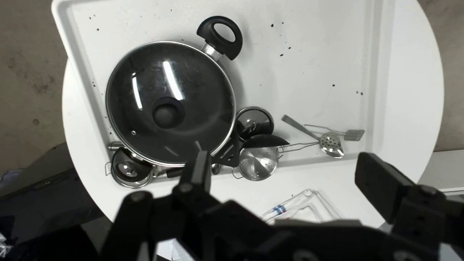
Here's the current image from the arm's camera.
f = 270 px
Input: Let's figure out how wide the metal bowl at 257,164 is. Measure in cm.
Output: 8.7 cm
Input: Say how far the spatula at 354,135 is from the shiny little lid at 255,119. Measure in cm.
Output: 23.3 cm
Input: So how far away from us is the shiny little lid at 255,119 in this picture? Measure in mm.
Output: 609 mm
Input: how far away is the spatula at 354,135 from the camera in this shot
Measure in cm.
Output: 61.6 cm
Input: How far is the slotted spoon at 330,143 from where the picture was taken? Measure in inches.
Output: 23.7 in
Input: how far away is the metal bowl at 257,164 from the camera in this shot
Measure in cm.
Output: 58.9 cm
